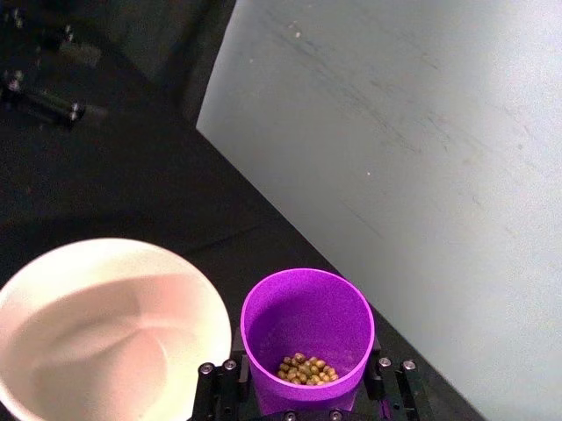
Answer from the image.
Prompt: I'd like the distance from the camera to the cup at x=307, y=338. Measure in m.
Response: Approximately 0.17 m

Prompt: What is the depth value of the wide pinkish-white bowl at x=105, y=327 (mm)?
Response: Approximately 261 mm

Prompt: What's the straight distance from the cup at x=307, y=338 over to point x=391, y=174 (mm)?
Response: Approximately 599 mm

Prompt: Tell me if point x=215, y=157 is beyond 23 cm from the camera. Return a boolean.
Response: True

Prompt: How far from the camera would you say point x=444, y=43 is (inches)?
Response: Approximately 24 in

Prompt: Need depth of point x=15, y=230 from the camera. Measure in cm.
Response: Approximately 30 cm

